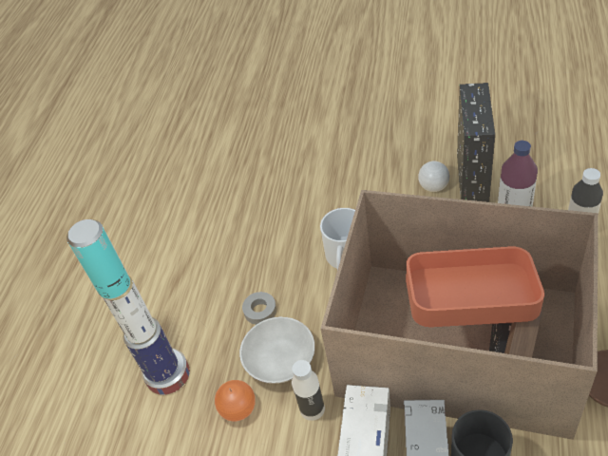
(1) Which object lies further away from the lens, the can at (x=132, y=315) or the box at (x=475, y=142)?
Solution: The box
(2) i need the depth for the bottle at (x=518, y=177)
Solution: Around 1.34 meters
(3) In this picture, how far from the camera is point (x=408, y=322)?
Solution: Around 1.34 meters
